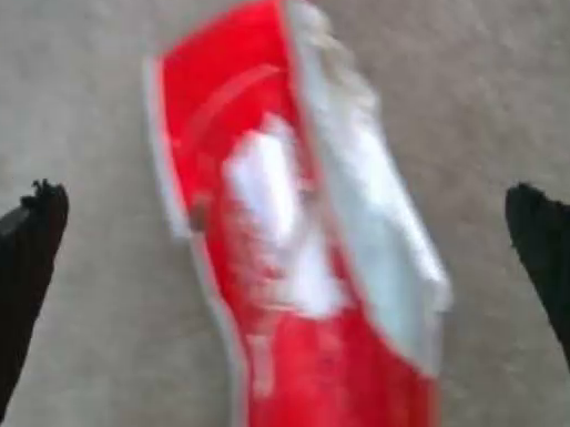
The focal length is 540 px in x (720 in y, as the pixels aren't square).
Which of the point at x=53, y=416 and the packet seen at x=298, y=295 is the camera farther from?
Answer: The farther one is the point at x=53, y=416.
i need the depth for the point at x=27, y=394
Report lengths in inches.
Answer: Close to 8.6 in.
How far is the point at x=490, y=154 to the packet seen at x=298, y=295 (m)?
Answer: Roughly 0.099 m in a straight line.
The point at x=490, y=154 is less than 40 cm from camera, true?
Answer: Yes
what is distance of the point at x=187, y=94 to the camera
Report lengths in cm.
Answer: The camera is 21.3 cm from the point at x=187, y=94.
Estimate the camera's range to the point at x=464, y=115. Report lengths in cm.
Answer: Its depth is about 22.3 cm.
